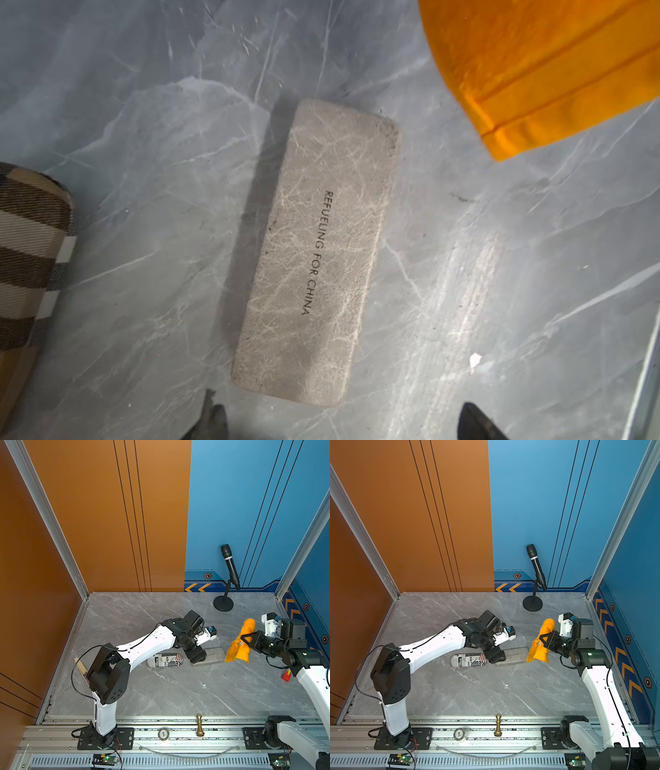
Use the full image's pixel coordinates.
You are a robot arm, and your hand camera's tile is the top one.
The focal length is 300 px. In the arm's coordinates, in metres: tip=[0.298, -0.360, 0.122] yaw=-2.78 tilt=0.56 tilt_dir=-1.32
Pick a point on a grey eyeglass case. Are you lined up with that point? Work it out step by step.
Grey eyeglass case: at (319, 251)
Where the gripper would land: (338, 359)
Gap right in the picture ≈ -0.010 m
Gap up in the picture ≈ 0.056 m
Picture right, in the arm's axes = (cos(yaw), sin(yaw)) = (cos(-2.78), sin(-2.78)) = (-0.935, -0.354)
Picture up, in the arm's axes = (-sin(yaw), cos(yaw)) = (0.354, -0.935)
Move = gap right × picture right + gap up × picture up = -0.010 × (-0.935, -0.354) + 0.056 × (0.354, -0.935) = (0.029, -0.049) m
New position = tip + move = (0.298, -0.360) + (0.029, -0.049) = (0.327, -0.409) m
Distance to move = √(0.029² + (-0.049)²) = 0.057 m
Lined up (within 0.02 m)? 0.057 ≥ 0.02, so no
